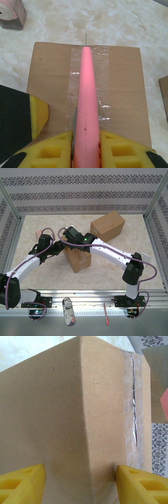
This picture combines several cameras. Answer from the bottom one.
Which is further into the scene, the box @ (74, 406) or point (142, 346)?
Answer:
point (142, 346)
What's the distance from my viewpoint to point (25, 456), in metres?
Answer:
0.115 m
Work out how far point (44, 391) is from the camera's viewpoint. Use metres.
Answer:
0.082 m
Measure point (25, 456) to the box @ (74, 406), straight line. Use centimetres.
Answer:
7.5 cm
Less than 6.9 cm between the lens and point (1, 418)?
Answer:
no
